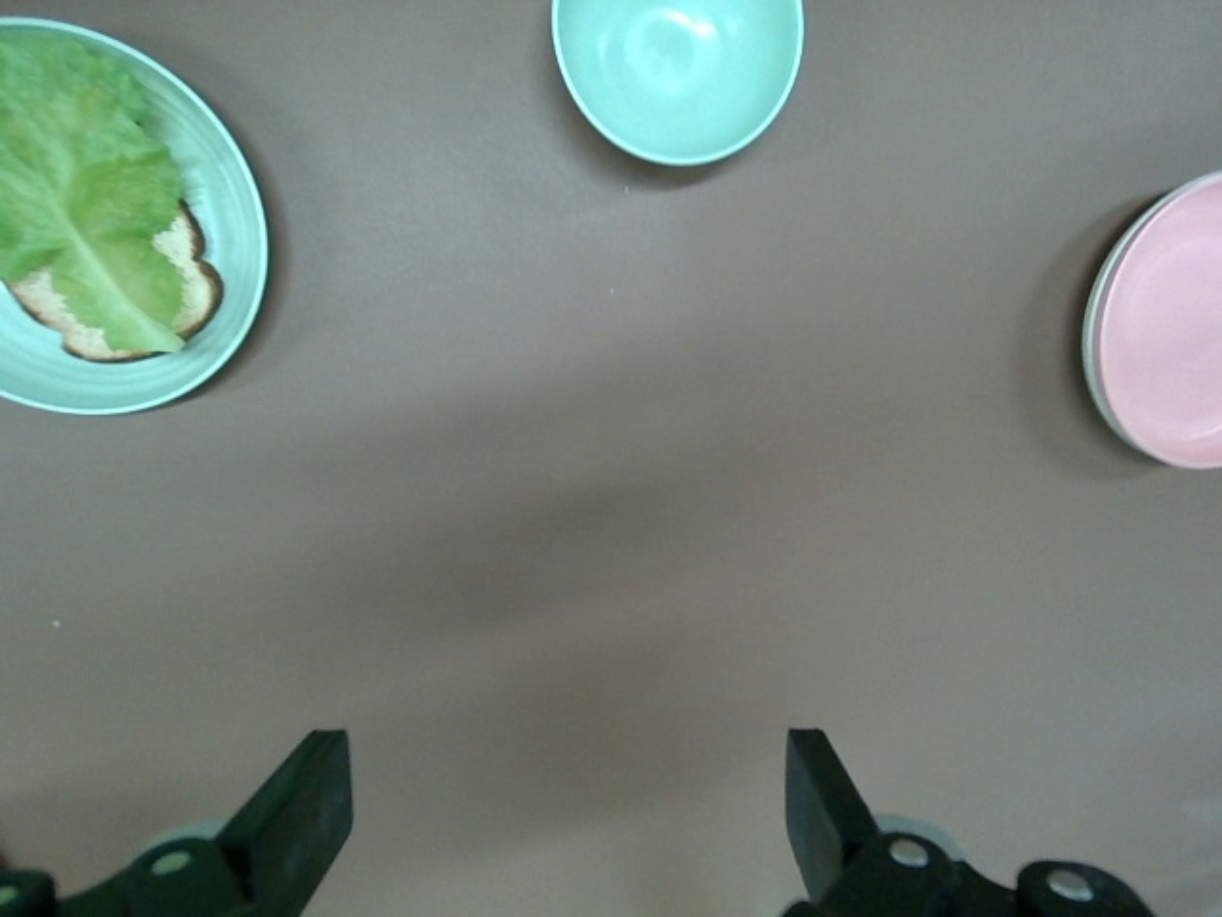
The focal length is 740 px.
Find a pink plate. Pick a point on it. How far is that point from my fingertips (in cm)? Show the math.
Where the fingertips would meet: at (570, 746), depth ≈ 16.4 cm
Pink plate: at (1169, 325), depth ≈ 51.4 cm
Ahead = object depth − fingertip depth = 51.4 − 16.4 = 35.0 cm
Right of the fingertips ≈ 39.8 cm
Down from the fingertips ≈ -16.1 cm
Distance = √(ahead² + right² + down²) = √(35.0² + 39.8² + (-16.1)²) = 55.4 cm
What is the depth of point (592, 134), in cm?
44.0
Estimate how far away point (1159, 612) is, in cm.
58.2
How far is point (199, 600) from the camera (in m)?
0.47
